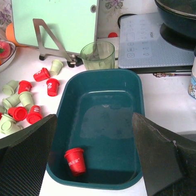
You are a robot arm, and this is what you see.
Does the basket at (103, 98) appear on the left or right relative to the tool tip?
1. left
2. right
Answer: 2. right
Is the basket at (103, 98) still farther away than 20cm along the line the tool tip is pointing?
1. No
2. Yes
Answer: 1. No
